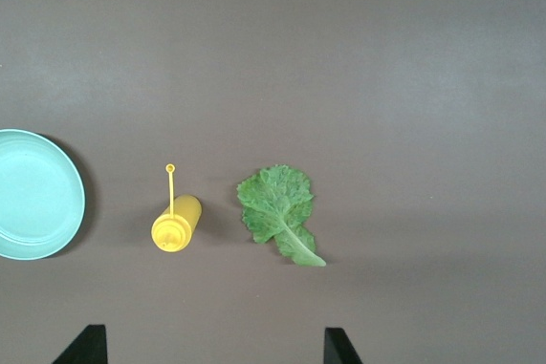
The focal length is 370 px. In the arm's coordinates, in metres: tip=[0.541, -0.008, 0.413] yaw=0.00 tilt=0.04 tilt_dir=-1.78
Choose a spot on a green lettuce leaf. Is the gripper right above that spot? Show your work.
Green lettuce leaf: at (275, 197)
Going straight down, the gripper lands at: (235, 199)
Gap right in the picture ≈ 0.060 m
Gap up in the picture ≈ 0.005 m
Picture right, in the arm's axes = (cos(yaw), sin(yaw)) = (cos(0.00), sin(0.00)) = (1.000, 0.000)
Picture up, in the arm's axes = (-sin(yaw), cos(yaw)) = (0.000, 1.000)
Move = gap right * picture right + gap up * picture up = 0.060 * (1.000, 0.000) + 0.005 * (0.000, 1.000) = (0.060, 0.005) m
Goal = tip + move = (0.541, -0.008) + (0.060, 0.005) = (0.601, -0.003) m
Length of the move = sqrt(0.060^2 + 0.005^2) = 0.060 m
Lined up (within 0.02 m)? 0.060 >= 0.02, so no
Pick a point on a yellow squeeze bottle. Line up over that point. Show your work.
Yellow squeeze bottle: at (174, 227)
Going straight down, the gripper lands at: (235, 199)
Gap right in the picture ≈ -0.068 m
Gap up in the picture ≈ -0.010 m
Picture right, in the arm's axes = (cos(yaw), sin(yaw)) = (cos(0.00), sin(0.00)) = (1.000, 0.000)
Picture up, in the arm's axes = (-sin(yaw), cos(yaw)) = (0.000, 1.000)
Move = gap right * picture right + gap up * picture up = -0.068 * (1.000, 0.000) + (-0.010) * (0.000, 1.000) = (-0.068, -0.010) m
Goal = tip + move = (0.541, -0.008) + (-0.068, -0.010) = (0.473, -0.018) m
Length of the move = sqrt((-0.068)^2 + (-0.010)^2) = 0.069 m
Lined up already (within 0.02 m)? 0.069 >= 0.02, so no
